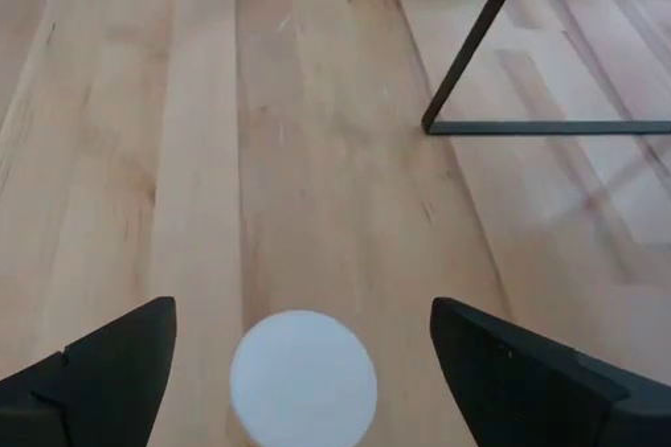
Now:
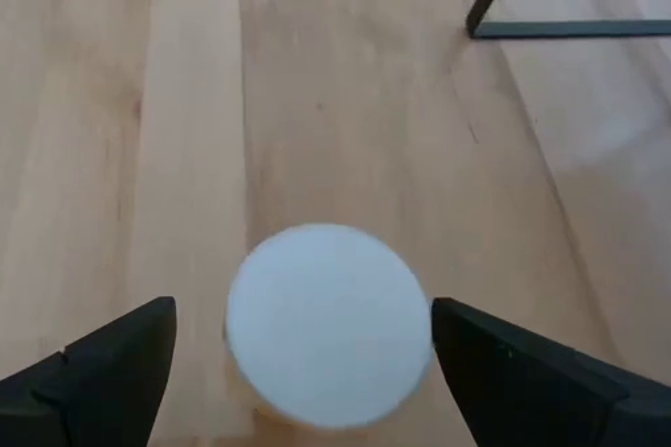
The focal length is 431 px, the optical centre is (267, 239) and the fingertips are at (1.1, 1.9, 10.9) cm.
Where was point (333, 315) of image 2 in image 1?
[307, 378]
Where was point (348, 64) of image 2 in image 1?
[325, 156]
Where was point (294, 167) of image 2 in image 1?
[280, 247]
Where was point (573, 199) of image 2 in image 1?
[509, 271]
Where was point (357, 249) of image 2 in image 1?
[325, 329]
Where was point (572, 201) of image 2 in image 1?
[508, 273]
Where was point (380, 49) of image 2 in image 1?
[351, 143]
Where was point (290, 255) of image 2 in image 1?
[277, 336]
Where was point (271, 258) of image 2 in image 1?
[264, 337]
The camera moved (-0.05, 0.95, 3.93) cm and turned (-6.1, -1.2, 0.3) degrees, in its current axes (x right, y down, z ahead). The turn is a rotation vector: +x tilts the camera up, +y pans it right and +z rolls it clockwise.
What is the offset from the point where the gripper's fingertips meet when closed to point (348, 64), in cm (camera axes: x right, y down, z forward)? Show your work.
Same point in image 1: (325, 156)
Lens distortion: small
Corrected for the turn = (325, 156) rotated by (6.1, 1.2, -0.3) degrees = (335, 107)
Disparity in y = 107 − 64 = 43 px
Pixels from centre = 107 − 239 = -132 px
Depth = (focal length × move down − pixels from centre × move ahead) / disparity = (431 × 0.95 − (-132) × 3.93) / 43 = (409.45 − (-518.76)) / 43 = 928.21 / 43 = 21.6 cm
Right of the camera = (x − centre x) × depth / focal length = (348 − 267) × 21.6 / 431 = 4.1 cm
Down from the camera = (y − centre y) × depth / focal length = (64 − 239) × 21.6 / 431 = -8.8 cm
From the fingertips = (right, down, depth) − fingertips = (4.1, -8.8, 21.6) − (1.1, 1.9, 10.9) = (3.0, -10.7, 10.7) cm
Would closing now pinch that exact spot? no
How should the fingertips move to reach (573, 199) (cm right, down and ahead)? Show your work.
Same point in image 1: (509, 271)
Lens distortion: small
Corrected for the turn = (509, 271) rotated by (6.1, 1.2, -0.3) degrees = (521, 224)
Disparity in x = 521 − 573 = -52 px
Pixels from centre = 521 − 267 = 254 px
Depth = (focal length × move right − pixels from centre × move ahead) / disparity = (431 × (-0.05) − 254 × 3.93) / (-52) = (-21.55 − 998.22) / (-52) = -1019.77 / (-52) = 19.6 cm
Right of the camera ≈ 14.1 cm
Down from the camera ≈ -1.9 cm
From the fingertips = (right, down, depth) − fingertips = (14.1, -1.9, 19.6) − (1.1, 1.9, 10.9) = (13.0, -3.8, 8.7) cm
Would closing now pinch that exact spot? no
